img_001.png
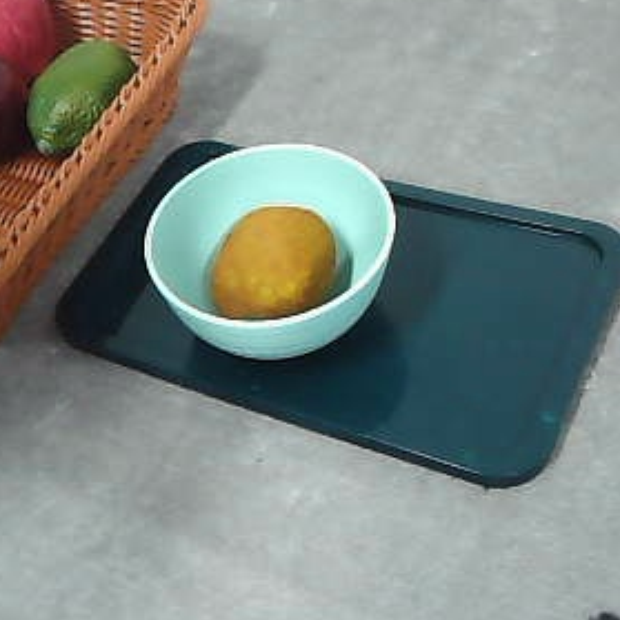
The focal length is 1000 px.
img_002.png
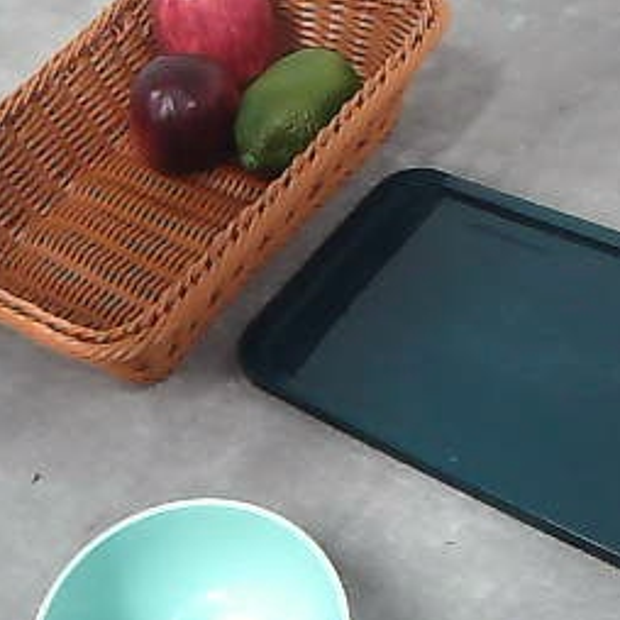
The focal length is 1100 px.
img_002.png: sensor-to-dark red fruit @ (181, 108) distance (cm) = 57.3
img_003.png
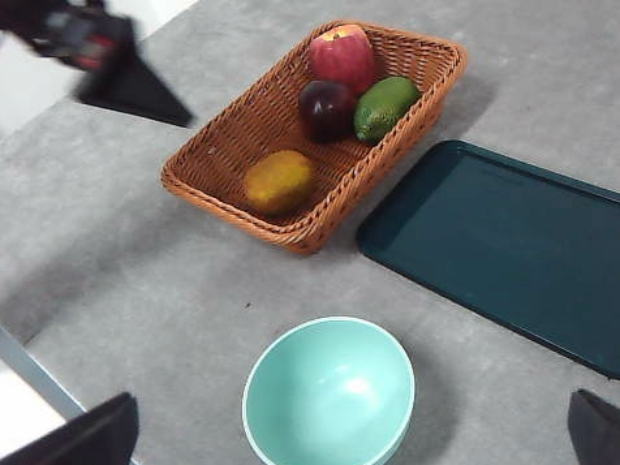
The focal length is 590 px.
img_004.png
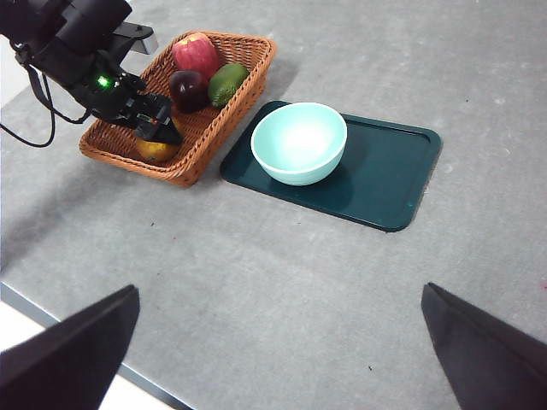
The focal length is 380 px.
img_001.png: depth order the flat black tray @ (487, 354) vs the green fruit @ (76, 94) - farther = green fruit
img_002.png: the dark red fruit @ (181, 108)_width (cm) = 5.5
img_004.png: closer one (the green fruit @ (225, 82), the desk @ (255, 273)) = desk
